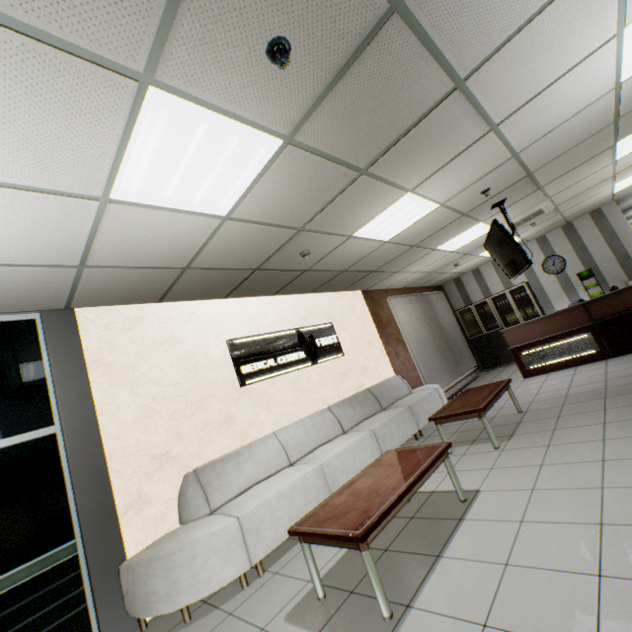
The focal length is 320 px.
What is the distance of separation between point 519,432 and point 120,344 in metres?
5.27

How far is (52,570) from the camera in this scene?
283cm

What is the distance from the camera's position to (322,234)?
4113 mm

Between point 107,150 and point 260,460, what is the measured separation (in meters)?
3.69

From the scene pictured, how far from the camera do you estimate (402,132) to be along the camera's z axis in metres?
2.77

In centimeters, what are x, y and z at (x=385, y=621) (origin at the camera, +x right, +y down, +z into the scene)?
(44, 193, 200)

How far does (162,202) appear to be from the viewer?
100 inches

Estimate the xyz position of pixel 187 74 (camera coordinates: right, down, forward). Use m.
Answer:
(-0.69, -1.30, 1.70)

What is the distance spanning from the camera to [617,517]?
2.13m

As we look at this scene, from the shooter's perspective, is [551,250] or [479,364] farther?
[479,364]

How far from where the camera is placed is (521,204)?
592 cm

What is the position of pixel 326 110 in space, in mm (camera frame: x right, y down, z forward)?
(74, -1463, 2246)

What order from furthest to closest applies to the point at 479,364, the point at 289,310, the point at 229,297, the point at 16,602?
1. the point at 479,364
2. the point at 289,310
3. the point at 229,297
4. the point at 16,602

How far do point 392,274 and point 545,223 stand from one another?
4.35 m

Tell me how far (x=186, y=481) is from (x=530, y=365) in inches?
285

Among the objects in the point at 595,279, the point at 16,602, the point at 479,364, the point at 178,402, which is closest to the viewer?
the point at 16,602

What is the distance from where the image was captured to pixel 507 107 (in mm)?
2951

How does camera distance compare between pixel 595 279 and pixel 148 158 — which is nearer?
pixel 148 158

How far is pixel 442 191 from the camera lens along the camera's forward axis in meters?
4.16

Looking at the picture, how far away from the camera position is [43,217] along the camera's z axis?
7.42 feet

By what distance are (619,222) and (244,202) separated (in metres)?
10.3

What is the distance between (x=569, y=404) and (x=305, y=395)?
3947 millimetres
